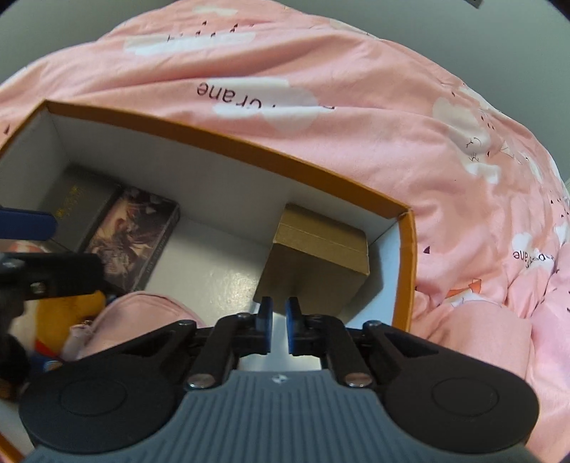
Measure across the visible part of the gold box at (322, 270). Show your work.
True span ≈ 5.9 cm
Opposite edges: (269, 252), (361, 284)
Span in the image = √((361 - 269)² + (284 - 252)²) = 97 px
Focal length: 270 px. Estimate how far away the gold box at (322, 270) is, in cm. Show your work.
Depth = focal length × true span / span in the image = 270 × 5.9 / 97 = 16.4 cm
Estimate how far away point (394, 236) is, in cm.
15.6
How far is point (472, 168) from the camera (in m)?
0.342
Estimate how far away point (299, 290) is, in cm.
17.2
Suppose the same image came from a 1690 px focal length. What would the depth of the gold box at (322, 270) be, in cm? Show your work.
Depth = focal length × true span / span in the image = 1690 × 5.9 / 97 = 102.8 cm
